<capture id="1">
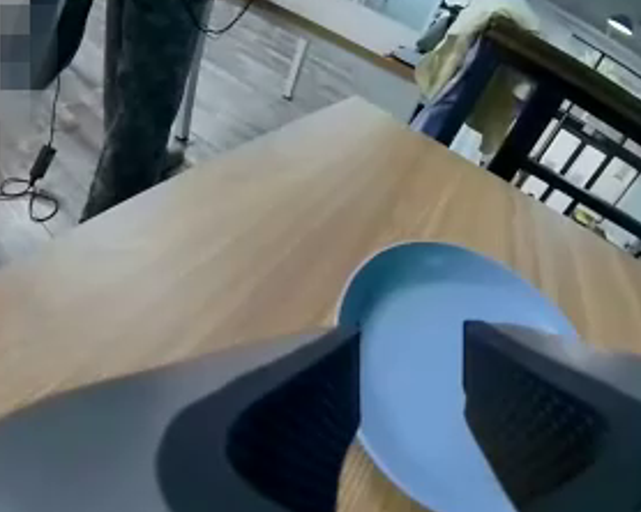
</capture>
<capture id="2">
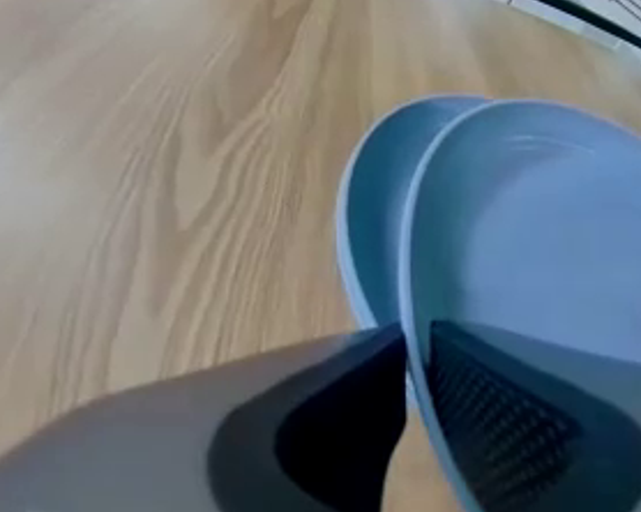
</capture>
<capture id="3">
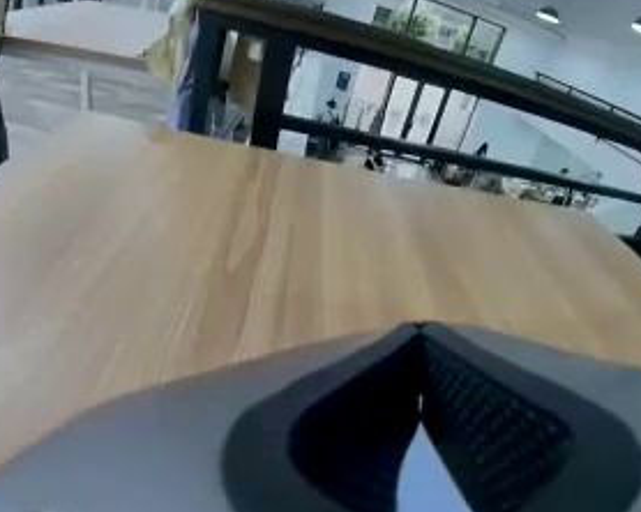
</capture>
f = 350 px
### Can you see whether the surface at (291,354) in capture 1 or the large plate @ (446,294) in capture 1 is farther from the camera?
large plate @ (446,294) in capture 1

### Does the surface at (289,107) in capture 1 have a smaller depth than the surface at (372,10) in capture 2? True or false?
false

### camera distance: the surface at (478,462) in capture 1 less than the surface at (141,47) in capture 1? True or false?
true

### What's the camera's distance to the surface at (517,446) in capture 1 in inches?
3.0

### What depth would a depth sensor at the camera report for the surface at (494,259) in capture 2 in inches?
5.8

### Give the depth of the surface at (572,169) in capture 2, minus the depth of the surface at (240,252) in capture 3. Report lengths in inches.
-10.6

